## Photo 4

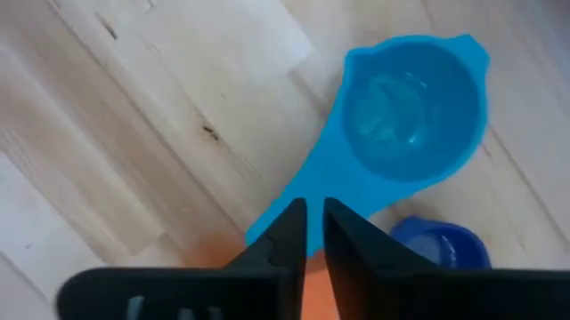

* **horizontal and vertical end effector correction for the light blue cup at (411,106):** right: 0.05 m, then up: 0.03 m
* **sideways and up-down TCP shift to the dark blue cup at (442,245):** right: 0.07 m, then down: 0.04 m
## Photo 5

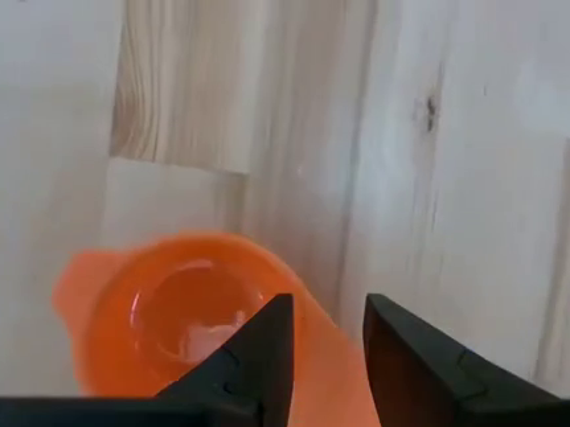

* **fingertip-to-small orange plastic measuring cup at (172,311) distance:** 0.05 m
